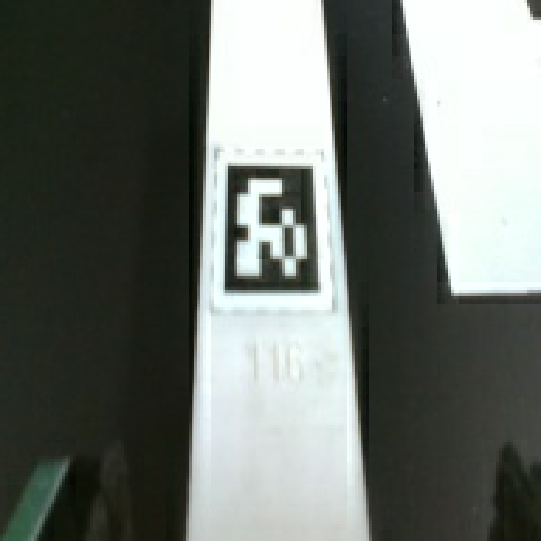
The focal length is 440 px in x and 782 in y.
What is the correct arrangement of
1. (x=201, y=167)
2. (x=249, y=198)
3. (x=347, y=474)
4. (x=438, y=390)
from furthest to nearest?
(x=201, y=167), (x=438, y=390), (x=249, y=198), (x=347, y=474)

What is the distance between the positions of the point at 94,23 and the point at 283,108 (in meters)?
0.093

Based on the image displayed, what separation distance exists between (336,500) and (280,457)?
0.010m

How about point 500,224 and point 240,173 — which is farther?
point 500,224

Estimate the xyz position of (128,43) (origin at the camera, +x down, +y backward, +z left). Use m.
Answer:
(-0.046, -0.161, 0.051)

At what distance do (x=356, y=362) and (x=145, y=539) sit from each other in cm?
5.8

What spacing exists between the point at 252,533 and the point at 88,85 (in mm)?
116

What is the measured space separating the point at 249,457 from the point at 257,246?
0.026m

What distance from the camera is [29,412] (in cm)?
11.3

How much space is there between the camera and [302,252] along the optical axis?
93 mm

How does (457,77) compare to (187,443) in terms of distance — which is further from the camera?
(457,77)

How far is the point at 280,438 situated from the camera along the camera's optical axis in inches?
3.11

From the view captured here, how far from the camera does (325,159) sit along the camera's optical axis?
103mm

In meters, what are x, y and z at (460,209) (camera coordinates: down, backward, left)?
(-0.011, -0.139, -0.060)

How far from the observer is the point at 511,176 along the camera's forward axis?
0.145 m

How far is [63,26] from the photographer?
0.537 ft

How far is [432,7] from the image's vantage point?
0.174 m

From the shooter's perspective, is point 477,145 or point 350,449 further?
point 477,145

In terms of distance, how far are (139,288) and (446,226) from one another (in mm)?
93

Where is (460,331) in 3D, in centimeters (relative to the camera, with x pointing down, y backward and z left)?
(1.0, -12.5, -5.4)

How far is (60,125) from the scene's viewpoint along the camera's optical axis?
14.7 cm

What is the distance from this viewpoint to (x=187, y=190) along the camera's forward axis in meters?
0.139

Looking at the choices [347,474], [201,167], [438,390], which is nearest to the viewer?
[347,474]
